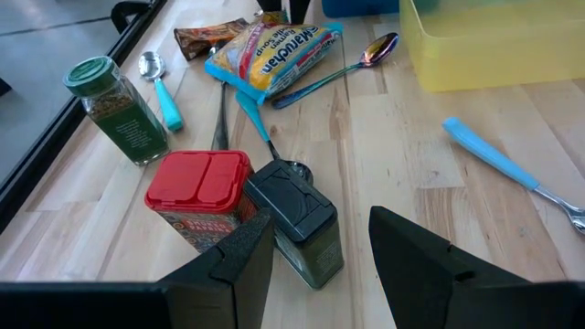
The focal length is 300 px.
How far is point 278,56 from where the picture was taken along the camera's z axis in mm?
340

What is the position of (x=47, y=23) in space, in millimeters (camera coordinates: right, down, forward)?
(-2766, -1614, 3280)

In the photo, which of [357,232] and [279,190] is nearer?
[279,190]

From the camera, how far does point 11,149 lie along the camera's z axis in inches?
76.11

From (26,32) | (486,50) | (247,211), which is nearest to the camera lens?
(247,211)

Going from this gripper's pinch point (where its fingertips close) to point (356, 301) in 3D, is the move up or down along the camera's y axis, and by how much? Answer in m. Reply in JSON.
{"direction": "down", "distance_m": 0.074}

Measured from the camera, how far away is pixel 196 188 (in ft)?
0.608

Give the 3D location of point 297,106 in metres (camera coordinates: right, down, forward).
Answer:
(0.003, -0.070, 0.342)

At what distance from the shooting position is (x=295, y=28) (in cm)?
35.5

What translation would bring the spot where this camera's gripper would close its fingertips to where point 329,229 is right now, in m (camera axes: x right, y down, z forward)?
(0.009, 0.015, 0.050)

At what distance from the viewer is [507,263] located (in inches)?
7.97

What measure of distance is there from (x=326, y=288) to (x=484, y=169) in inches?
6.59

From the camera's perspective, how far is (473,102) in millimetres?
299

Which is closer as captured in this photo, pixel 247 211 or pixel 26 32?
pixel 247 211

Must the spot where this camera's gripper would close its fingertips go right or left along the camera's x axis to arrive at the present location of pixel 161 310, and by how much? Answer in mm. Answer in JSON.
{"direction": "left", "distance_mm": 27}

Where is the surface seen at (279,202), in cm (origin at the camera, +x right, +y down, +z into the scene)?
(-0.9, 2.0, 16.8)

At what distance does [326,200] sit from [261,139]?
0.561 ft

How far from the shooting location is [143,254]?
257 mm

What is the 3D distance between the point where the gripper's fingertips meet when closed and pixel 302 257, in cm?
6.4

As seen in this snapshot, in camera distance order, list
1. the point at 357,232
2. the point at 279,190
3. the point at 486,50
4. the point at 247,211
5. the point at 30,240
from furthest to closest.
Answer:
the point at 30,240, the point at 486,50, the point at 357,232, the point at 247,211, the point at 279,190

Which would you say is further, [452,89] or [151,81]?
[151,81]

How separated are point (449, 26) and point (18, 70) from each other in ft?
11.729

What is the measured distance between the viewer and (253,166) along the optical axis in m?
0.297

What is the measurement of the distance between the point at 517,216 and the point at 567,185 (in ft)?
0.168

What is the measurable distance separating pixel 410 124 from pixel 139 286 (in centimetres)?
29.8

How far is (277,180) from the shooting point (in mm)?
178

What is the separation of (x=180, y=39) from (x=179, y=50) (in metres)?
0.055
